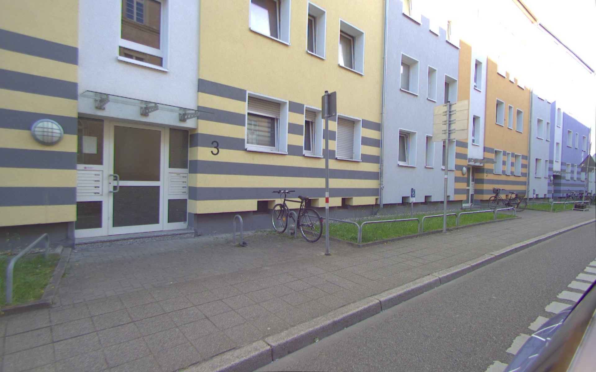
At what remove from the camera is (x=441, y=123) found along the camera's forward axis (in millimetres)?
8769

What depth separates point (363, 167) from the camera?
10317 millimetres

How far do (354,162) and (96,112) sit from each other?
282 inches

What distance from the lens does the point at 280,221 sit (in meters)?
7.87

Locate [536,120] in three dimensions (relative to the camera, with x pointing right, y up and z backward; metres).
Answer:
(16.89, 4.16, -21.43)

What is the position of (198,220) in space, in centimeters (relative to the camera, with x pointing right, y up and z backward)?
(-207, -79, -670)

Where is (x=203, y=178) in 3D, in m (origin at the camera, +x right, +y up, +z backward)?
(-1.94, 0.08, -6.63)

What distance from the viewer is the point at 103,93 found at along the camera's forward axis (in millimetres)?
5305

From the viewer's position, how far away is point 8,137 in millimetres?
4593

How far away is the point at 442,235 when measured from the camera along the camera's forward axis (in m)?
7.92

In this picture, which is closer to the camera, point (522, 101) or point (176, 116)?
point (176, 116)

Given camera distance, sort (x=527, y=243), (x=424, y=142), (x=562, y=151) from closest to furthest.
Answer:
(x=527, y=243), (x=424, y=142), (x=562, y=151)

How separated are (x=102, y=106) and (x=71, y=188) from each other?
1.43m

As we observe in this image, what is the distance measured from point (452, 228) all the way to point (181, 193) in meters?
7.40

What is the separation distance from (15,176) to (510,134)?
22338 mm

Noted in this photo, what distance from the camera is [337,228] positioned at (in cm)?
759

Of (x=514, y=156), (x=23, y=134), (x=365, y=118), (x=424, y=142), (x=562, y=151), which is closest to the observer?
(x=23, y=134)

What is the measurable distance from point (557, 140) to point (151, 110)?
96.6 ft

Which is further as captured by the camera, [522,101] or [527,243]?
[522,101]

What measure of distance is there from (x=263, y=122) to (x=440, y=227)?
571 centimetres

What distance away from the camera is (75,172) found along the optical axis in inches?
216

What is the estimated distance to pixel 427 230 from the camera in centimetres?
815

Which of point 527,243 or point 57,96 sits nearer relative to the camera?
point 57,96
